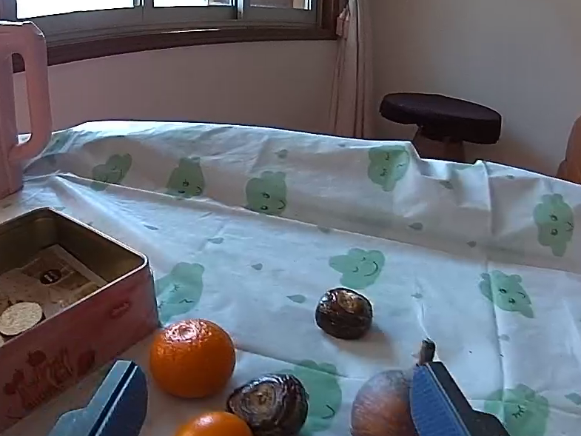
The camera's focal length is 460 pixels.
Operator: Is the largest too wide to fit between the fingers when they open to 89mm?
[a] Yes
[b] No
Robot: [b]
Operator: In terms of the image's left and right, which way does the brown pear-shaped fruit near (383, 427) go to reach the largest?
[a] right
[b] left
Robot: [b]
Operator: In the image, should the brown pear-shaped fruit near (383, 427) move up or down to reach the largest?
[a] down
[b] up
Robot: [b]
